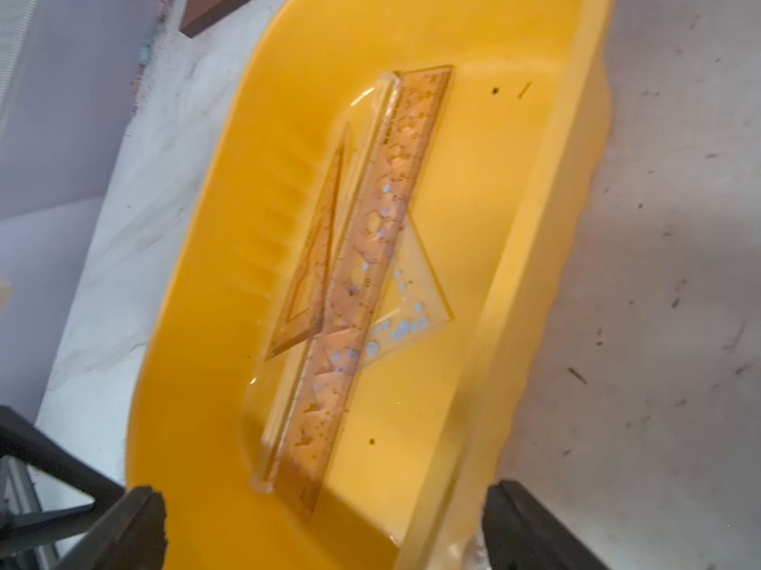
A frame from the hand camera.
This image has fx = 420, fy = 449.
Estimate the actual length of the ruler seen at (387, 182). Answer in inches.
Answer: It's about 8.5 in long.
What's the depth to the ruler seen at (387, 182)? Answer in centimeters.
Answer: About 21.7 cm from the camera.
